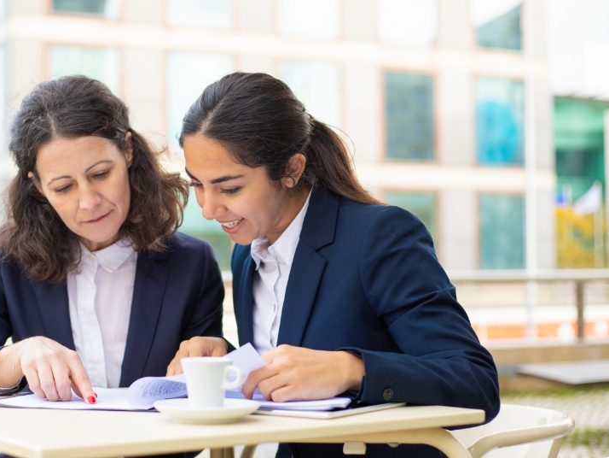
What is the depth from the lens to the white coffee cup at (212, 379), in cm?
107.0
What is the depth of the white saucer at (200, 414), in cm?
103.6
